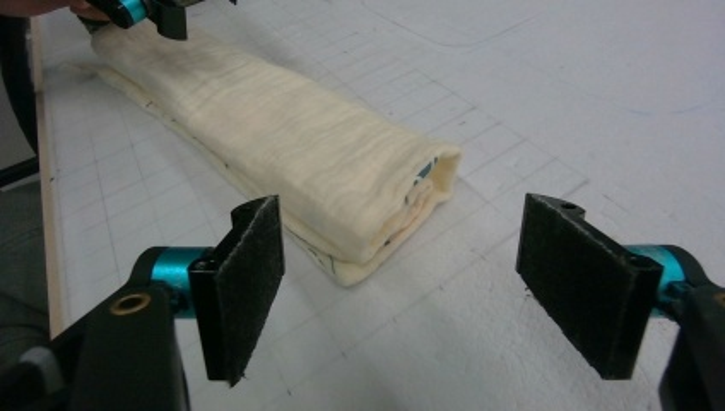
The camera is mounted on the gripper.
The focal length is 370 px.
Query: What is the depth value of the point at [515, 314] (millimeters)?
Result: It's 143 mm away.
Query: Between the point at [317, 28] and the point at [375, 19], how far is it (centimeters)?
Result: Best guess: 5.1 cm.
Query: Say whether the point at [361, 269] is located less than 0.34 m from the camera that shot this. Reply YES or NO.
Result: YES
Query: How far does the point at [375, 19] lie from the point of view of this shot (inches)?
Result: It's roughly 12.5 in from the lens.
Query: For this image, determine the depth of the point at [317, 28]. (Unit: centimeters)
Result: The camera is 32.1 cm from the point at [317, 28].
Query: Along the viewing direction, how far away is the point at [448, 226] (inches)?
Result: Its depth is about 6.8 in.
